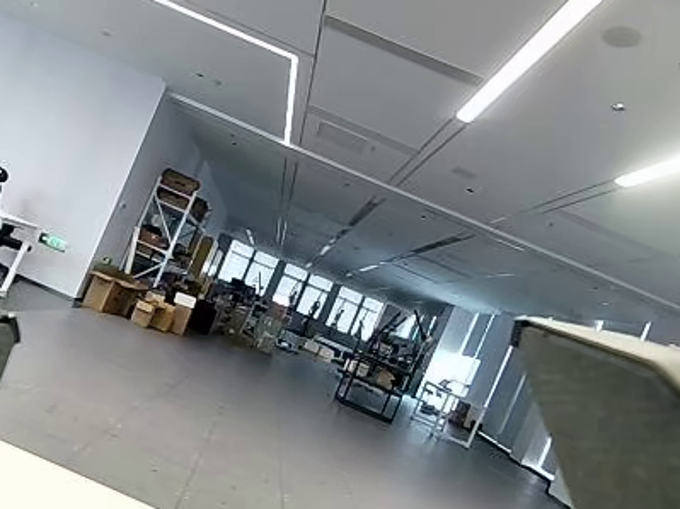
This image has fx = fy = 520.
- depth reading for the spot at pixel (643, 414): 67 millimetres.
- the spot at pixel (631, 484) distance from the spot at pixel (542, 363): 24 millimetres.
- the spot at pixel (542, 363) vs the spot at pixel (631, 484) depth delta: 21 millimetres.
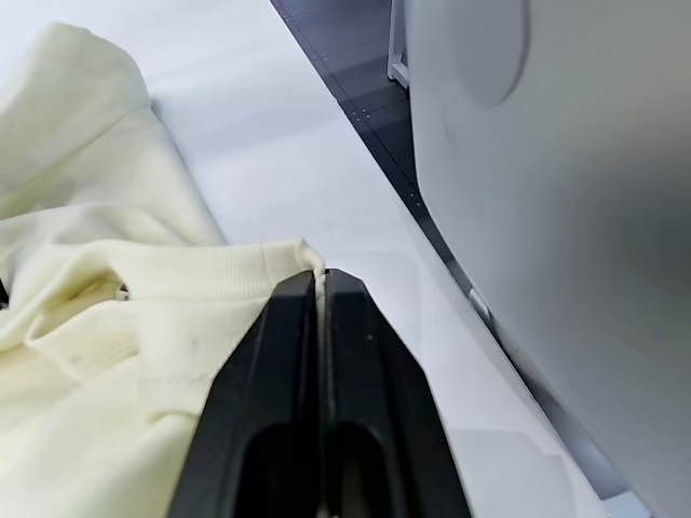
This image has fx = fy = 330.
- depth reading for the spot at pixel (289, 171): 183 millimetres.
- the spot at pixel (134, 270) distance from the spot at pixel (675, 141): 136 millimetres.
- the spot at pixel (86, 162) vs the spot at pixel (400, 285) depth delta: 29 millimetres.
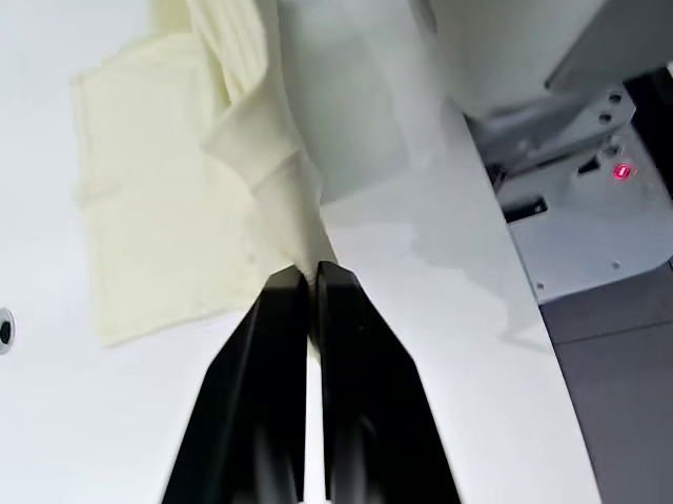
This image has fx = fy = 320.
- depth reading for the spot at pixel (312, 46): 268 millimetres.
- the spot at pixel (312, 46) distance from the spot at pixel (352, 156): 106 millimetres.
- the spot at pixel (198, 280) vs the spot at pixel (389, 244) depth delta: 58 millimetres.
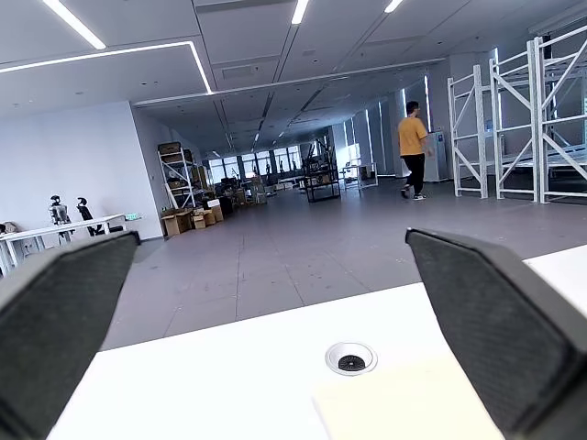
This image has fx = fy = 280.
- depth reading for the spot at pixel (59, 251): 62 millimetres.
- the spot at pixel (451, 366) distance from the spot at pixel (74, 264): 360 millimetres.
